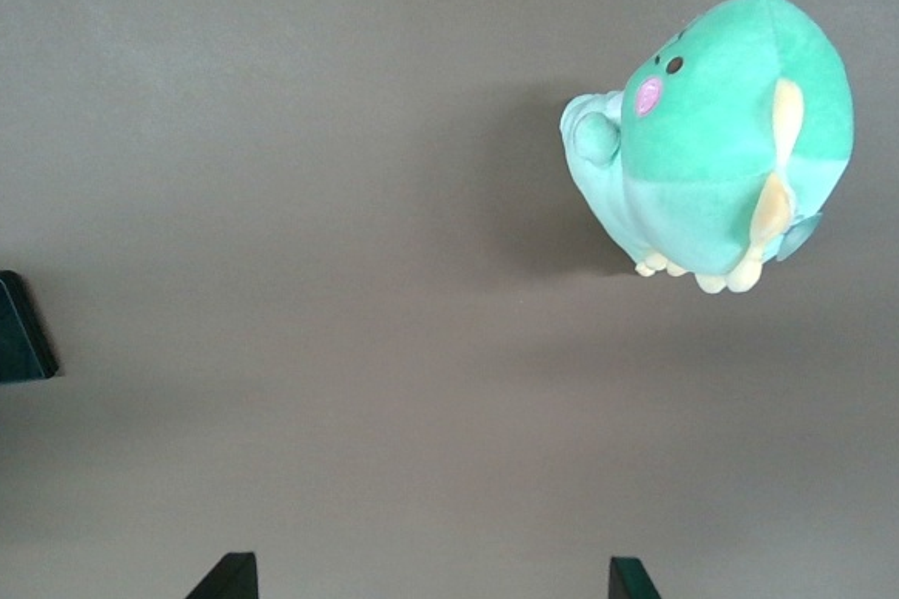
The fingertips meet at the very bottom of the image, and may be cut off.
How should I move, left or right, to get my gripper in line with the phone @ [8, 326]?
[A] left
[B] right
A
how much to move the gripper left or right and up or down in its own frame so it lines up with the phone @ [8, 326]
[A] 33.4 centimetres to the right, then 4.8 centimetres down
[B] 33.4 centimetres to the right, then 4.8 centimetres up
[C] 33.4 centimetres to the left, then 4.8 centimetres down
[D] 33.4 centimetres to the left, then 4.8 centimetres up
D
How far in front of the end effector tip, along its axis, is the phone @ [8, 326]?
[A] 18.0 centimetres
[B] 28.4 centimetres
B
